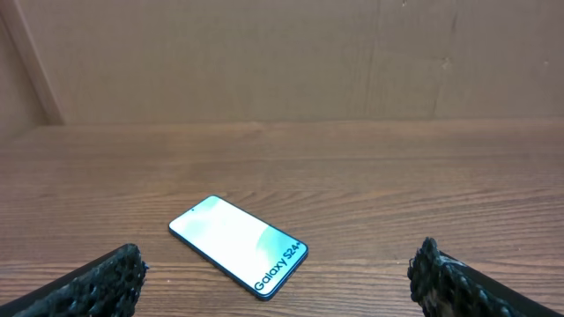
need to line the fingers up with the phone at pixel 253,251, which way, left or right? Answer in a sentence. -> The phone at pixel 253,251 is positioned to the gripper's left.
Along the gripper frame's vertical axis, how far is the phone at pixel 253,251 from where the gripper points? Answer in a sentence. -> The TCP, moving up or down in the gripper's frame to center on the phone at pixel 253,251, needs to go 147 millimetres down.
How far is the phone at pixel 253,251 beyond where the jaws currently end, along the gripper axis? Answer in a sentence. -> The approach depth from the fingertips to the phone at pixel 253,251 is about 156 millimetres.
